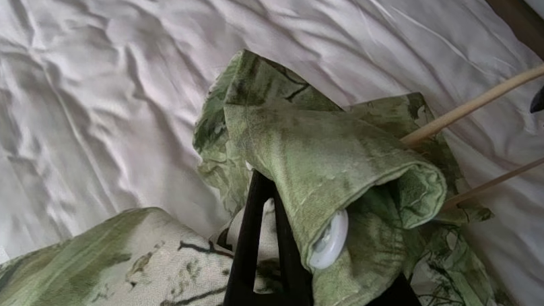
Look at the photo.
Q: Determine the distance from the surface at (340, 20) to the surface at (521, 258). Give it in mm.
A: 334 mm.
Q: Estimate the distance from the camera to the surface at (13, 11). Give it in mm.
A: 456 mm.
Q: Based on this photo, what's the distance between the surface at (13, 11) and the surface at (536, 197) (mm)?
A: 593 mm.
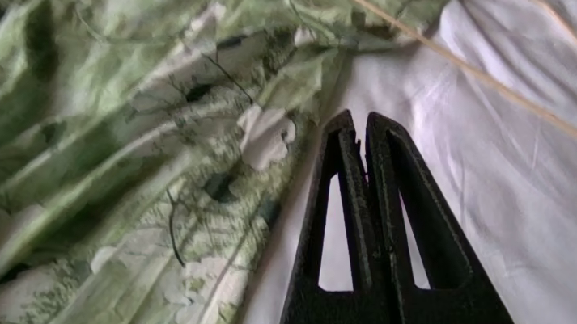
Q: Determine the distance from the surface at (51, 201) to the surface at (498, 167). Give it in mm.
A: 283 mm.
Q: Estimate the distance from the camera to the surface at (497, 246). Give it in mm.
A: 296 mm.
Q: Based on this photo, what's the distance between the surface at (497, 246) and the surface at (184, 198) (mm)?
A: 188 mm.
